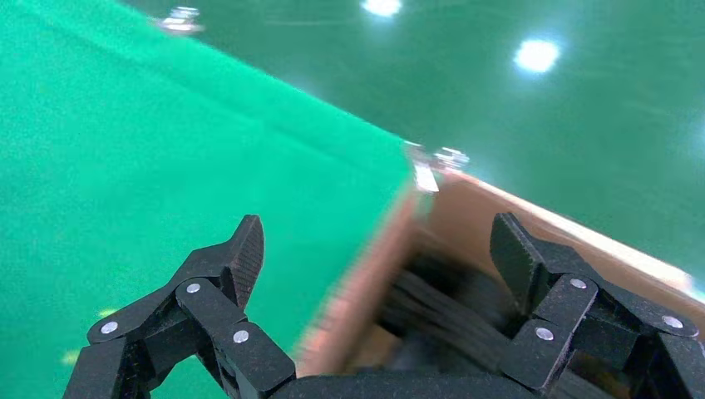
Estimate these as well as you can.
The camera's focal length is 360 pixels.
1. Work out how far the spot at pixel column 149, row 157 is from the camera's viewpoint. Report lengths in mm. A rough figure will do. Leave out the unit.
503
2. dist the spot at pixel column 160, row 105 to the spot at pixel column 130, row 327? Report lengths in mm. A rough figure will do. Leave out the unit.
528
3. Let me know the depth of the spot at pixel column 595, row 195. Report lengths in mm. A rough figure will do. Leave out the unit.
485
